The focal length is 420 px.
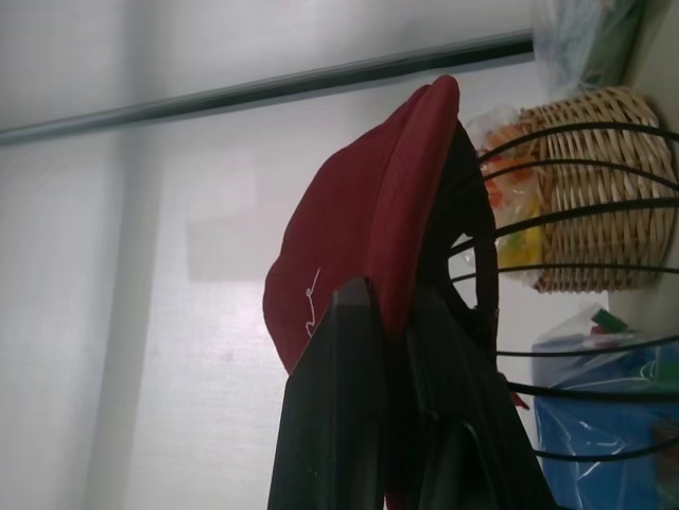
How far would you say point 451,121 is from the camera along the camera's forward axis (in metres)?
0.10

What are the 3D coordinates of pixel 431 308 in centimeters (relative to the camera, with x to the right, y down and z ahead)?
(1.7, 1.0, 7.9)

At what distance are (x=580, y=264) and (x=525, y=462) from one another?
0.39 meters

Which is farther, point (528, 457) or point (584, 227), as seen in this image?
point (584, 227)

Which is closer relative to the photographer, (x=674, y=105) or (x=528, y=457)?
(x=528, y=457)

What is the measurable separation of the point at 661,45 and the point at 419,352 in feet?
1.53

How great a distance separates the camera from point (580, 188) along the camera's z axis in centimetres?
38.0

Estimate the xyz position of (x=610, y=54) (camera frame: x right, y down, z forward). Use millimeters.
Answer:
(276, -206, 418)

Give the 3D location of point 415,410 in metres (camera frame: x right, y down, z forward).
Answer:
(0.012, 0.024, 0.066)

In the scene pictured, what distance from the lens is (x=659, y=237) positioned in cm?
36.0

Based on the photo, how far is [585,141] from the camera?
1.267 ft

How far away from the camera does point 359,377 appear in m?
0.07

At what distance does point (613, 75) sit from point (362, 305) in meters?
0.51

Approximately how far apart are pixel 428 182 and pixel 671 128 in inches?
15.81

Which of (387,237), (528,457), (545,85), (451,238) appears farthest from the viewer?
(545,85)

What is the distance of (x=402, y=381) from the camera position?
7.1 cm

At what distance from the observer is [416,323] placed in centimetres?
7.5

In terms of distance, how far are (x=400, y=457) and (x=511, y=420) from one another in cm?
1.9

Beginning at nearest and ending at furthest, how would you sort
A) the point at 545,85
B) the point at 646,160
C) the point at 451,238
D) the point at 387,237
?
the point at 387,237 < the point at 451,238 < the point at 646,160 < the point at 545,85

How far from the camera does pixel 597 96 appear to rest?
1.335 ft

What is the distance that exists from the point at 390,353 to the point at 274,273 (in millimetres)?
131

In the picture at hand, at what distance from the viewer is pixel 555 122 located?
408mm

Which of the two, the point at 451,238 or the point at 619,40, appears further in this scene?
the point at 619,40
